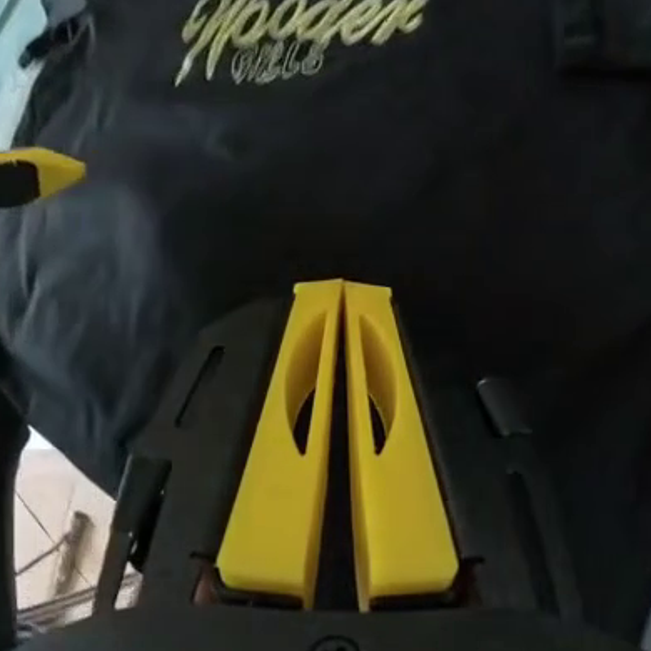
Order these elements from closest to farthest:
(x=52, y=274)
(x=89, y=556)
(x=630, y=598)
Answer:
(x=630, y=598) → (x=52, y=274) → (x=89, y=556)

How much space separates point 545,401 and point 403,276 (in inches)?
3.47

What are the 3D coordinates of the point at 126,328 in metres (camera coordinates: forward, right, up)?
(0.293, -0.131, -0.003)

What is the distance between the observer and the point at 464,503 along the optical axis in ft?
0.228

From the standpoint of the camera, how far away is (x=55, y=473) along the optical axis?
1.199 metres

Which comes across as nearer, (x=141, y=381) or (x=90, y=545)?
(x=141, y=381)

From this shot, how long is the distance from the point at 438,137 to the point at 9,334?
0.384m

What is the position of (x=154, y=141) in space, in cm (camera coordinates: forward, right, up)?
(32.4, -13.1, 13.8)

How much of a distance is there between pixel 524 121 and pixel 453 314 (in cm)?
10.6

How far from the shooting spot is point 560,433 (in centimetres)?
18.3

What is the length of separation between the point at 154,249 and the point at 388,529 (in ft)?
0.878

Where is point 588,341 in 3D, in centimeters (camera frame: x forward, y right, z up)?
(18.3, 11.3, -0.8)

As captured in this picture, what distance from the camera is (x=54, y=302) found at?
1.112 feet

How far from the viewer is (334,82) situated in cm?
26.5

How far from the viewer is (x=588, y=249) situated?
0.619 feet

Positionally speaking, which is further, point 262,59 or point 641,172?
point 262,59

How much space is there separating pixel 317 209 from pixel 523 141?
0.374 ft

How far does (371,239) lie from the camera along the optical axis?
233 mm

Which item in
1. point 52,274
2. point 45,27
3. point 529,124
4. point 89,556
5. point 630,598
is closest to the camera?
point 630,598

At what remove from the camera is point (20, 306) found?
36.3cm

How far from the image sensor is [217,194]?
0.282m

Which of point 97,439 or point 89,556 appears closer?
point 97,439

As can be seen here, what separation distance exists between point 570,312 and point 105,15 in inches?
20.57
